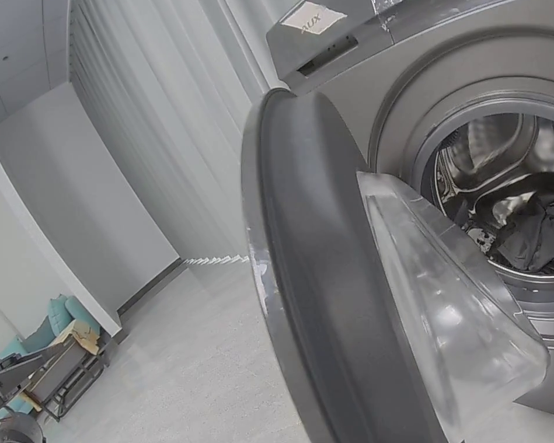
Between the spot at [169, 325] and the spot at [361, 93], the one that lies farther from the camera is the spot at [169, 325].
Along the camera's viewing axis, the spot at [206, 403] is one hundred eleven centimetres out.
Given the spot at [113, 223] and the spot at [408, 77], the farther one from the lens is the spot at [113, 223].
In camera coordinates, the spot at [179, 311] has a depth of two hundred forty-one centimetres.
